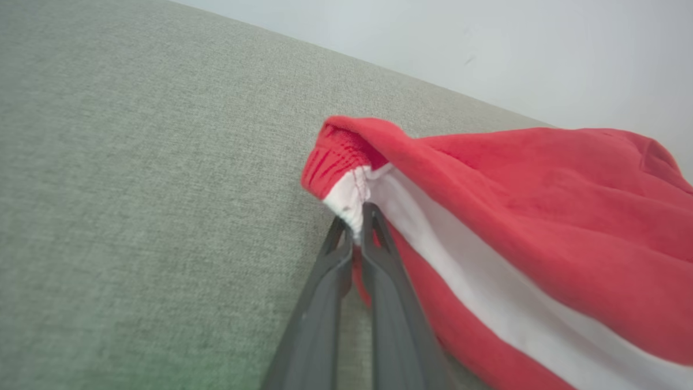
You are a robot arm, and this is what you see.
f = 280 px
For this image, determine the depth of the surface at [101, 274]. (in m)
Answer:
0.09 metres
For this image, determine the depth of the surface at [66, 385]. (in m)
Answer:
0.07 metres
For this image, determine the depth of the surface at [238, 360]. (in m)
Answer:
0.09 metres
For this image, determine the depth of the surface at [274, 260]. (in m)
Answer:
0.11 metres
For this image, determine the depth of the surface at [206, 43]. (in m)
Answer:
0.20 metres
